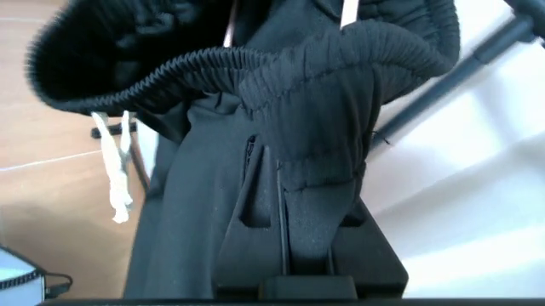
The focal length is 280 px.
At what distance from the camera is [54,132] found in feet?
3.51

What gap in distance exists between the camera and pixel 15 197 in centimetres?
91.0

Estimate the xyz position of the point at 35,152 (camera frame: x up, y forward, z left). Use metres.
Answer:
(0.002, 1.002, 0.873)

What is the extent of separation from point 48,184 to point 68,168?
0.08m

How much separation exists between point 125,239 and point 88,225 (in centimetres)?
13.7

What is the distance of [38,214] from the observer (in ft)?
3.02

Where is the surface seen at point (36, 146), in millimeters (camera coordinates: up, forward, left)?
(24, 1012, 879)

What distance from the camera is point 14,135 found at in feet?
3.27

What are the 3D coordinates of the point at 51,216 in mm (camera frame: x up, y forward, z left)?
(-220, 935, 759)

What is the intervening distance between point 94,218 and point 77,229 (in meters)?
0.06

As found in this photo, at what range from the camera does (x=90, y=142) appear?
1122 millimetres

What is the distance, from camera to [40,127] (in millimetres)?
1052

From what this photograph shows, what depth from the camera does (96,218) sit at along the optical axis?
1.00 metres

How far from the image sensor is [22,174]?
3.119 ft

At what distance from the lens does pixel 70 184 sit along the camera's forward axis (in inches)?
39.92

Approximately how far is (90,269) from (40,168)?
1.363ft
